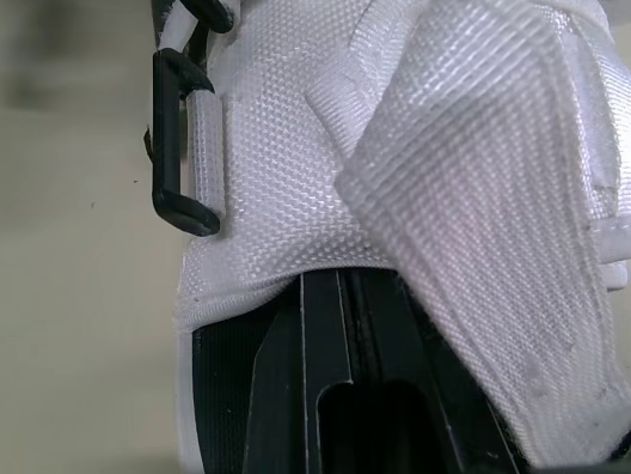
**Tell me how far into the scene point [374, 64] sits, measured from the camera. Answer in cm. Return JSON.**
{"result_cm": 8.3}

**Say how far point [375, 24] is from point [331, 115]. Answer in cm. Return JSON.**
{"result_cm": 2.2}

**Range to point [331, 115]? Answer in cm. Return JSON.**
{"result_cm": 8.1}

**Give me the range from the camera to point [244, 187]. Answer in cm. Return JSON.**
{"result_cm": 8.5}

**how far away is point [587, 256] from the camera in this shot
Answer in cm. Return JSON.**
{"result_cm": 6.1}

